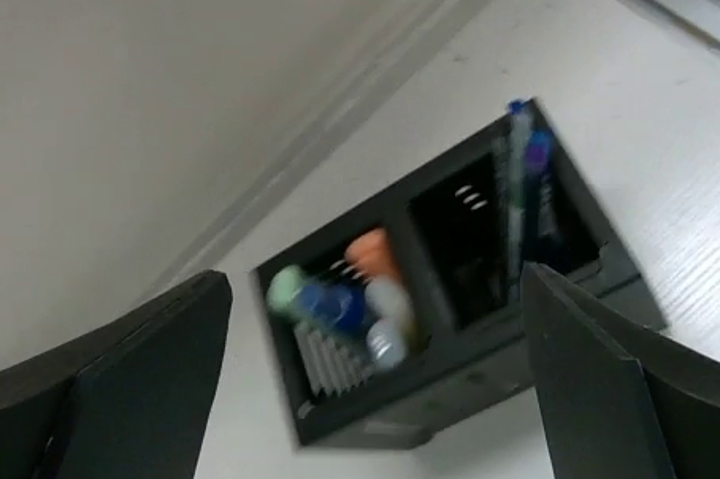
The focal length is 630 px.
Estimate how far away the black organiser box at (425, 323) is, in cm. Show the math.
Actual size ≈ 13.8 cm
Opposite edges: (362, 203), (473, 414)
Apparent size = sqrt((473 - 362)^2 + (414 - 203)^2) = 238 px
Distance from the camera = focal length * actual size / apparent size = 630 * 13.8 / 238 = 36.5 cm
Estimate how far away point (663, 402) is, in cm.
7.3
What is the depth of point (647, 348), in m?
0.093
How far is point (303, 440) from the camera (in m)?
0.307
